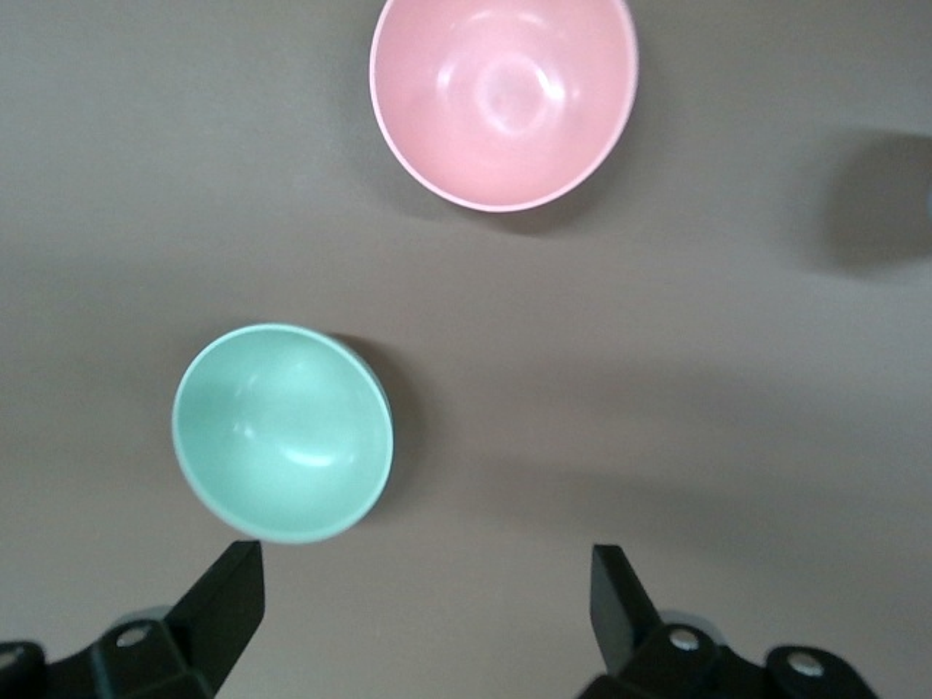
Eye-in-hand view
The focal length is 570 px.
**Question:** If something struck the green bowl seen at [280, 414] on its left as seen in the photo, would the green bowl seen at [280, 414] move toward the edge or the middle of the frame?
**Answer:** The middle.

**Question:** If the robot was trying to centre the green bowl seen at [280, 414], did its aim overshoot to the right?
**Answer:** Yes.

